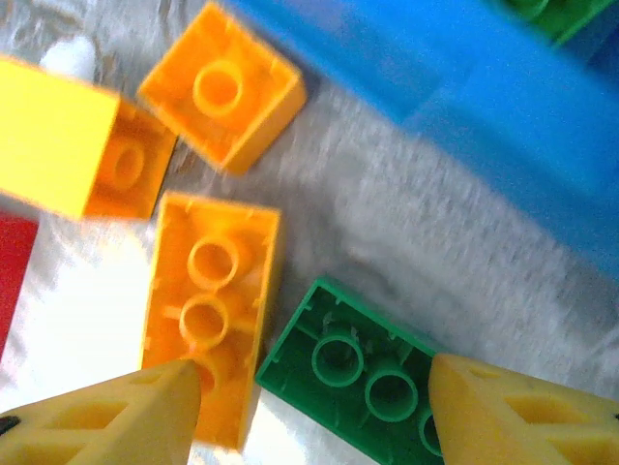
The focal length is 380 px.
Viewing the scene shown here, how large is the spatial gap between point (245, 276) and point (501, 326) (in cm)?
7.8

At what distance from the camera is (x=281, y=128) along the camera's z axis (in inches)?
4.40

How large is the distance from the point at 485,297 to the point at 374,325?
3.5 centimetres

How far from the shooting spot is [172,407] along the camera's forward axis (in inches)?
3.06

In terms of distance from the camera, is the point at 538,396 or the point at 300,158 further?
the point at 300,158

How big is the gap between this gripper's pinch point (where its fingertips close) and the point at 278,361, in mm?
17

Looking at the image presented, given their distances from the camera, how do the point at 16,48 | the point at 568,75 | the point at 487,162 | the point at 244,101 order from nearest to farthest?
1. the point at 568,75
2. the point at 487,162
3. the point at 244,101
4. the point at 16,48

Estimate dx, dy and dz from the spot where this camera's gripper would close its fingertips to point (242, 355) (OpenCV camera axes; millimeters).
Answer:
(-20, -1, 13)

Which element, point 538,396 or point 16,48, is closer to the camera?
point 538,396

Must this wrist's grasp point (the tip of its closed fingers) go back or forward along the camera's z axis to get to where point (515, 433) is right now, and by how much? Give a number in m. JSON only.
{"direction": "back", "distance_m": 0.035}

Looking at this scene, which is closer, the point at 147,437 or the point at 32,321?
the point at 147,437

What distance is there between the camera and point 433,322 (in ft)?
0.376

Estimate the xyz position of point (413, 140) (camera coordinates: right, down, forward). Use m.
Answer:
(0.031, -0.028, 0.115)

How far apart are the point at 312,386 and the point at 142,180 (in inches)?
3.12

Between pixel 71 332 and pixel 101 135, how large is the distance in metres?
0.074

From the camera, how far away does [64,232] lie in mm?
126

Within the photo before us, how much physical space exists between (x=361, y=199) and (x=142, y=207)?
68mm

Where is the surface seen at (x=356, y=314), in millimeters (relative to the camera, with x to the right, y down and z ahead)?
(13, 24, 109)

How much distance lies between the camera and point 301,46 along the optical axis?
0.091 m

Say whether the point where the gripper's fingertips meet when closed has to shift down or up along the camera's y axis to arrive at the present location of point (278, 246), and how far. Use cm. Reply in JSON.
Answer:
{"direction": "up", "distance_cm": 3.2}

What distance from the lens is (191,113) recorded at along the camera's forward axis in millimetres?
104

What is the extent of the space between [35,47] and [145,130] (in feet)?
0.192

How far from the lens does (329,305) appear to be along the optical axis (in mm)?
111

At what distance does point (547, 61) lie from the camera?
0.057 meters

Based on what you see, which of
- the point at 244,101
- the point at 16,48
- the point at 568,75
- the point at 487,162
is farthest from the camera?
the point at 16,48

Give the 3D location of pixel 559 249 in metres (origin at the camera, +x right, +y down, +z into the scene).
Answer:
(0.074, 0.005, 0.111)

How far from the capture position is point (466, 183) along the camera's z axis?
0.113m
